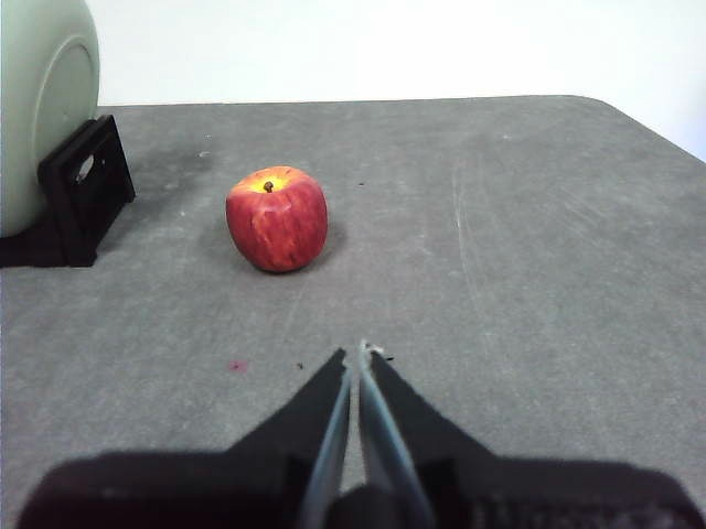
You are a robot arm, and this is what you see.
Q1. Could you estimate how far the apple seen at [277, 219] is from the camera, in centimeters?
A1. It's about 33.4 centimeters away.

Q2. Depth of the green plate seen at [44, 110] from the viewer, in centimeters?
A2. 32.6 centimeters or so.

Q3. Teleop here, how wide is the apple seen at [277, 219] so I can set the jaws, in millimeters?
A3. Around 71 millimeters, I'd say.

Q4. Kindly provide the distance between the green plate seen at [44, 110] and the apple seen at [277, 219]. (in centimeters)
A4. Close to 16.7 centimeters.

